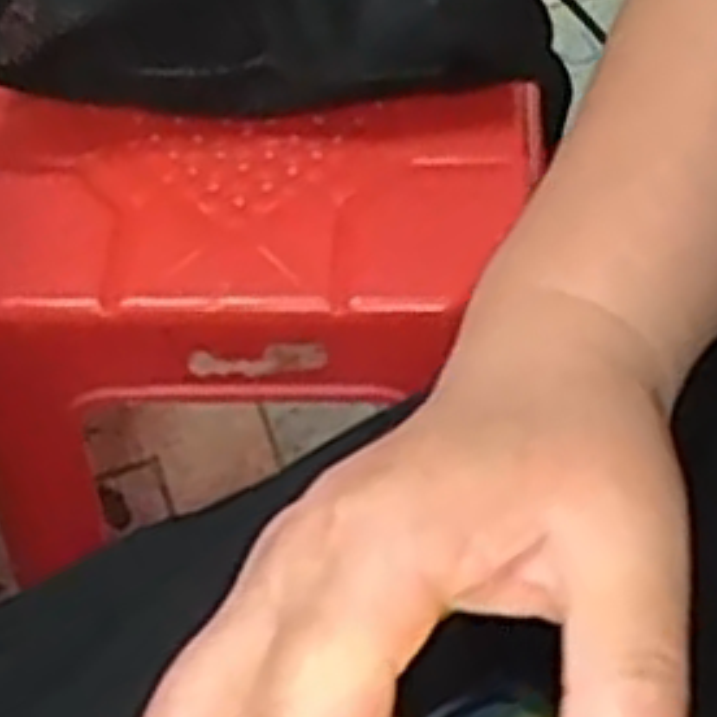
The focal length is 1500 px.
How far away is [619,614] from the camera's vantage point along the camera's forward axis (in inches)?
10.63

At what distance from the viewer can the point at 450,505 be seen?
0.28 m

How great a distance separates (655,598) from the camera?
0.27 m

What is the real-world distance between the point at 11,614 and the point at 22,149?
0.32m

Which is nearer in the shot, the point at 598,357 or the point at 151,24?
the point at 598,357

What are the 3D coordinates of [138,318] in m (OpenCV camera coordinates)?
(-0.095, -0.018, 0.671)

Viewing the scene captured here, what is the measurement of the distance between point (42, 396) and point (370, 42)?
22.3cm

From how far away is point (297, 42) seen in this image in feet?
2.19

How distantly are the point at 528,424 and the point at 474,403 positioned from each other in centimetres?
1.5

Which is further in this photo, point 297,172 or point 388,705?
point 297,172

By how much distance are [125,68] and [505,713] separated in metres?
0.43

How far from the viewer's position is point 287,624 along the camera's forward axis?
0.28 meters

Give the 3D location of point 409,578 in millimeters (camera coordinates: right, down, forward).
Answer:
(10, 40, 278)

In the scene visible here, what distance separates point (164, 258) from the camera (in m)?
0.68

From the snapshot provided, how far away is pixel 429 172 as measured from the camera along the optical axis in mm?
688

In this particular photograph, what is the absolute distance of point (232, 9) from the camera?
2.138 ft

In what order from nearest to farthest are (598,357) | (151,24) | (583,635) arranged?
(583,635), (598,357), (151,24)

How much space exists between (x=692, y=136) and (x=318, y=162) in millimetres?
371

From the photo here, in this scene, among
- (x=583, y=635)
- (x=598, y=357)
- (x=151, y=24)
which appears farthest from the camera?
(x=151, y=24)

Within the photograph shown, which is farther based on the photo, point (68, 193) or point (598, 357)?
point (68, 193)

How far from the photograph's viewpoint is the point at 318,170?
0.70 metres

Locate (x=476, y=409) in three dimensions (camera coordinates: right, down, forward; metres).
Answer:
(0.024, 0.010, 0.308)
